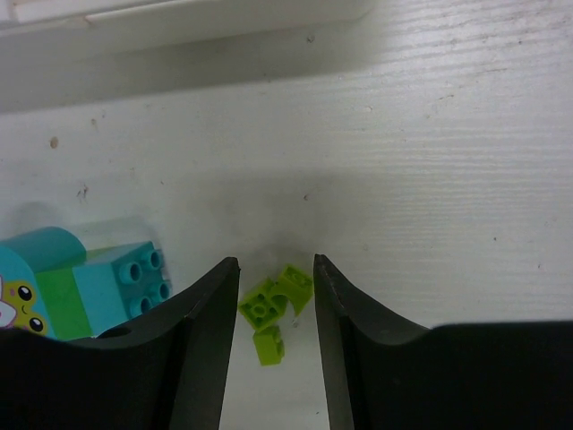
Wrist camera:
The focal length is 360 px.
### From the camera's view, if the gripper moved a little rightward, would the space between it and the green brick at (x=56, y=284) get larger or smaller?
A) larger
B) smaller
A

### Someone behind the camera is looking at the green brick at (x=56, y=284). Which way should they turn their head to see the small yellow-green lego cube at (x=269, y=345), right or left?
A) left
B) right
B

